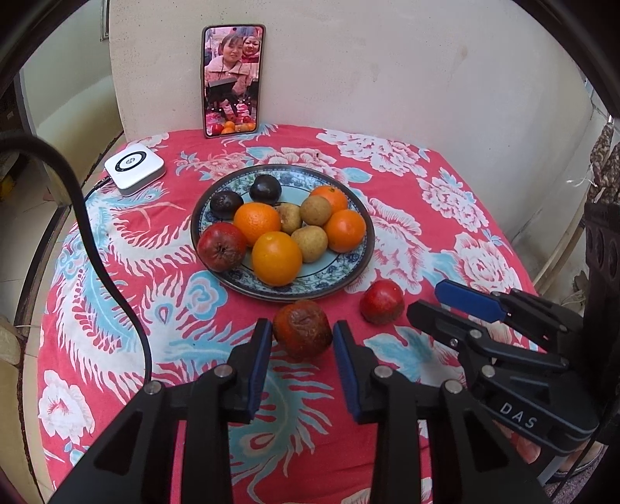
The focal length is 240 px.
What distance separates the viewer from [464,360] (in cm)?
9.3

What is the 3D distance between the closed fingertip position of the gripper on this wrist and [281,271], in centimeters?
3.5

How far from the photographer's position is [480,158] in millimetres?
389

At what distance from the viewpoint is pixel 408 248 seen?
20.7 cm

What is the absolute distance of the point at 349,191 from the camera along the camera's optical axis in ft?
0.71

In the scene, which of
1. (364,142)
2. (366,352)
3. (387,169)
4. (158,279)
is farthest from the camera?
(364,142)

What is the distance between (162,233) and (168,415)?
158 mm

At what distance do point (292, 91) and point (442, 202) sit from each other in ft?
0.84

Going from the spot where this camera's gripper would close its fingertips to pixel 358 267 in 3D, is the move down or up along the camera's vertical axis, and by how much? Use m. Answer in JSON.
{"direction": "up", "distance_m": 0.033}

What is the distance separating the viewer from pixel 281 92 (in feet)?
0.86

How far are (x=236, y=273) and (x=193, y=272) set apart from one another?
34mm

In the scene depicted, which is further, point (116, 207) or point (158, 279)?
point (116, 207)

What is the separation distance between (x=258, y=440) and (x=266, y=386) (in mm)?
35

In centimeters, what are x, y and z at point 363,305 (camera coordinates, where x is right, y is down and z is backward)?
(4.2, 2.6, -15.2)

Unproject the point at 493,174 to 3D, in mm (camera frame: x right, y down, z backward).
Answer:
(507, -238, -430)

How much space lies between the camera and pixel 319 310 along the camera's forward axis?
0.12 m

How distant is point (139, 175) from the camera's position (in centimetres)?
19.5

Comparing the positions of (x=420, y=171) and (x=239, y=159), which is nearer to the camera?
(x=239, y=159)

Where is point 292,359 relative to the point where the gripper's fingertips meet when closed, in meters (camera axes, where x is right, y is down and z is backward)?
(-0.004, 0.023, -0.007)

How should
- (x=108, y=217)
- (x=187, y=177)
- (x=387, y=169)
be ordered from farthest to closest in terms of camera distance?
(x=387, y=169)
(x=187, y=177)
(x=108, y=217)

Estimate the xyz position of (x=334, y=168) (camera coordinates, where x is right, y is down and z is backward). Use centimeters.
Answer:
(4.2, -11.5, -26.4)

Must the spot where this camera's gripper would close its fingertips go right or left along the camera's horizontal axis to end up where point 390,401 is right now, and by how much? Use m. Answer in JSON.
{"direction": "right", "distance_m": 0.028}

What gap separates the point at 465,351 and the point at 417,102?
0.39 metres

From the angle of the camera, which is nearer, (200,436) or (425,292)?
(200,436)

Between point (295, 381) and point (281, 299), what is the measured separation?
0.05 m

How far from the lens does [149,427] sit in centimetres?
4.7

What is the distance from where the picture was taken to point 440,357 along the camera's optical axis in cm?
15.0
